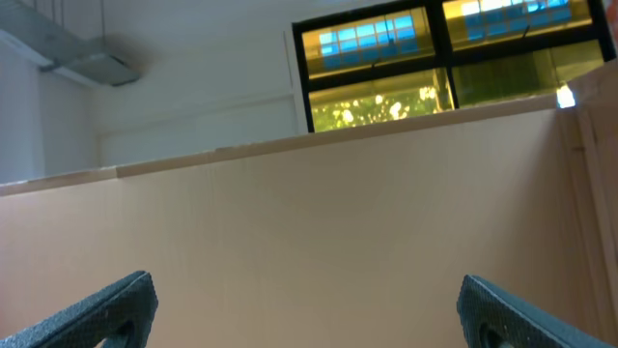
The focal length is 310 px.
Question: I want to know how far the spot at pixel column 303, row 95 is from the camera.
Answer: 237.1 cm from the camera.

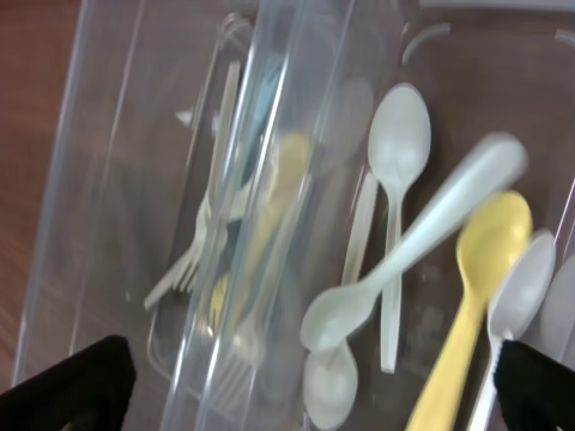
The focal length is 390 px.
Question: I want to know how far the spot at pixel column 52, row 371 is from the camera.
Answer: 7.4 cm from the camera.

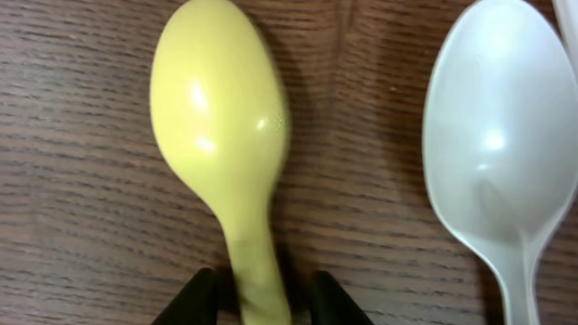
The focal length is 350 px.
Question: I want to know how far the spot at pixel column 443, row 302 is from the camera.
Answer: 10.1 cm from the camera.

